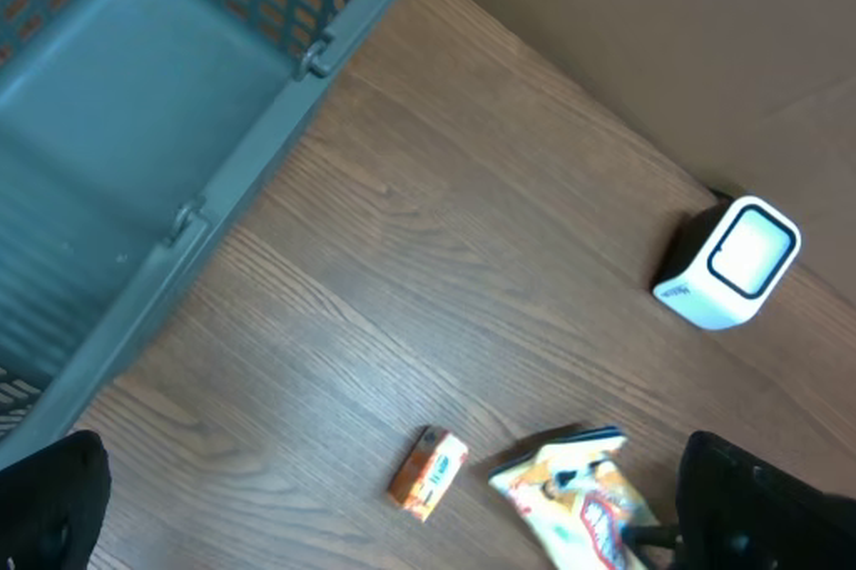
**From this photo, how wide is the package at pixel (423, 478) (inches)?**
around 1.7 inches

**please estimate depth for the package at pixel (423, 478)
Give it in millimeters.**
around 474 millimeters

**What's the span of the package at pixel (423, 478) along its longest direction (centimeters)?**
around 7.5 centimeters

